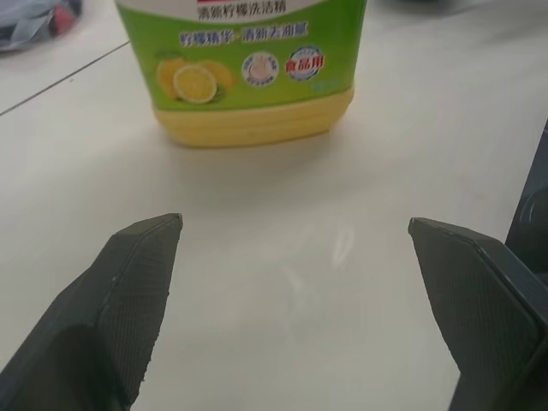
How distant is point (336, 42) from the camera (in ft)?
0.602

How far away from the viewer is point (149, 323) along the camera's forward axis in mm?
74

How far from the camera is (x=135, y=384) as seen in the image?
0.067 m

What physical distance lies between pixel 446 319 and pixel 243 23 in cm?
16.3

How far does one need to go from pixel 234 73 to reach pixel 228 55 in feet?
0.035

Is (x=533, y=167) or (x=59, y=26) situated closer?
(x=533, y=167)

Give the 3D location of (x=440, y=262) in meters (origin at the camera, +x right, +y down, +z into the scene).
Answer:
(0.041, 0.014, 0.083)

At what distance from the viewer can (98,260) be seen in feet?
0.218

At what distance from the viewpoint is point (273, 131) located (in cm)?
22.4

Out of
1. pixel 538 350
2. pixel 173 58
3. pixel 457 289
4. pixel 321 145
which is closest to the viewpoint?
pixel 538 350

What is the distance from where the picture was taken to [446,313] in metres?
0.081

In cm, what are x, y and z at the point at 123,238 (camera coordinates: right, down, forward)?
(-3.2, 0.7, 7.3)

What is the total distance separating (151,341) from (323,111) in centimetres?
17.6

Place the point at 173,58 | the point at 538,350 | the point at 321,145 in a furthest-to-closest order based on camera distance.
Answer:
the point at 321,145
the point at 173,58
the point at 538,350

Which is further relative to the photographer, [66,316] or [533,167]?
[533,167]

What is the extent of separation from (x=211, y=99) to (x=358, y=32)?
0.302ft

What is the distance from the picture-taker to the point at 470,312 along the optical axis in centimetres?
7.1

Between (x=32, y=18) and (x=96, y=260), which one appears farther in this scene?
(x=32, y=18)

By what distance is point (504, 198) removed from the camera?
19.6 cm

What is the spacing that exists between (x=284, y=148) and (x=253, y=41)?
0.244 ft

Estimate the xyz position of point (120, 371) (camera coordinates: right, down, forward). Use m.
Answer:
(-0.028, 0.030, 0.062)

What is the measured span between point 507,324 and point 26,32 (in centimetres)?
48.6

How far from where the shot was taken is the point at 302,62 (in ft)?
0.617
